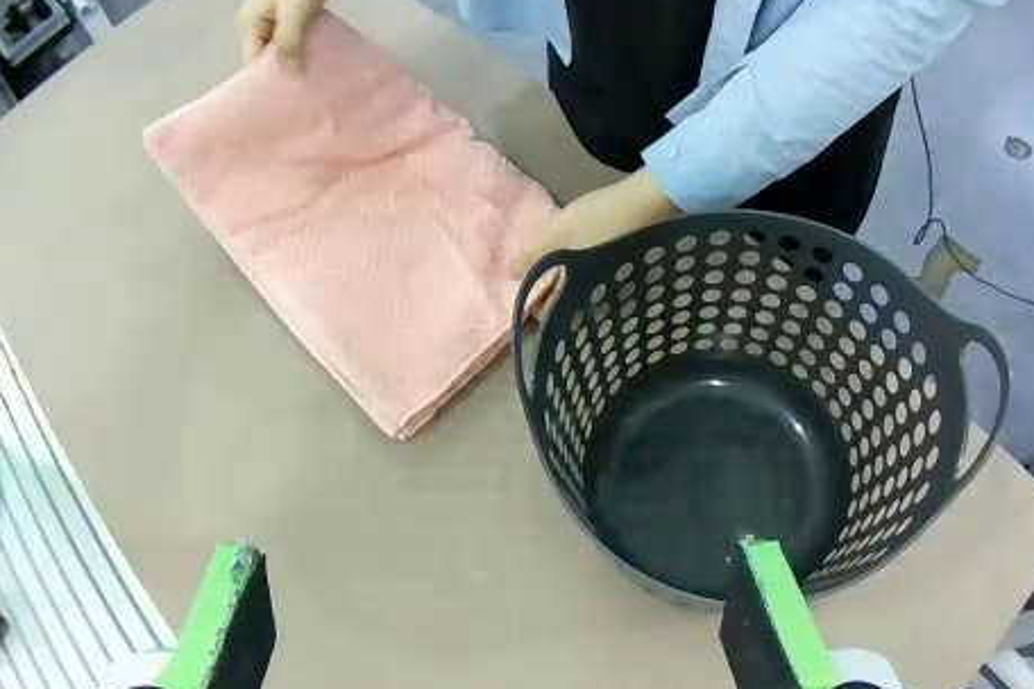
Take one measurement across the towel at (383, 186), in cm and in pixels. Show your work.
Physical span ≈ 25.2 cm
Edge pixels: (263, 297), (458, 118)
Span in pixels = √((458 − 263)² + (297 − 118)²) = 265 px
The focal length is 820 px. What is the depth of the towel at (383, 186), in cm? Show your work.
Distance from the camera = focal length × physical span / span in pixels = 820 × 25.2 / 265 = 78.0 cm
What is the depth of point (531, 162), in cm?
77.0
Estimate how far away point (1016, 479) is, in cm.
56.5
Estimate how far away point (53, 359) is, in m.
0.758
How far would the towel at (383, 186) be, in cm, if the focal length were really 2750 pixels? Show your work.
Distance from the camera = focal length × physical span / span in pixels = 2750 × 25.2 / 265 = 261.5 cm
